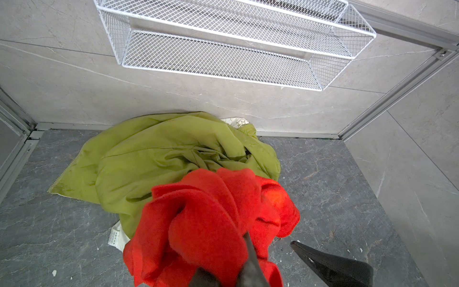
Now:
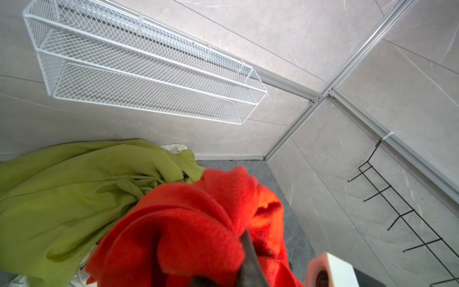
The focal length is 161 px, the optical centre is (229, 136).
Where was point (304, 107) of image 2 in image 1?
[422, 63]
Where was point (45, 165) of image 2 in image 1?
[129, 134]
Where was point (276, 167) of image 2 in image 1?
[358, 149]
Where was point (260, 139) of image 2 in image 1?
[339, 112]
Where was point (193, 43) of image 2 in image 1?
out of view
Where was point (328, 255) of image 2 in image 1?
moved
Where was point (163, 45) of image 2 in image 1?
out of view
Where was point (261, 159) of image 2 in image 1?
[336, 138]
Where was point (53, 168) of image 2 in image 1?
[132, 137]
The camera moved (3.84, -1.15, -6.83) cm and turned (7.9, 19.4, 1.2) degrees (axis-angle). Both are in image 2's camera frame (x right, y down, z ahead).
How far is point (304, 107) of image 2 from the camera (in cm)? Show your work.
Match in image 1: (422, 63)
Lens distortion: small, but non-square pixels can throw off triangulation
Depth by eye ≈ 78.2 cm
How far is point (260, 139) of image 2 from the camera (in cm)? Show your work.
Match in image 1: (339, 112)
Lens distortion: small
With the camera's turn undone = (339, 112) rotated by (-7.9, -19.4, -1.2) degrees = (271, 135)
Shift in x = 271 − 260 = 11 px
Pixels from centre = 271 − 229 = 42 px
Depth = (focal length × move right − pixels from centre × move ahead) / shift = (161 × 3.84 − 42 × (-6.83)) / 11 = (618.24 − (-286.86)) / 11 = 905.1 / 11 = 82.3 cm
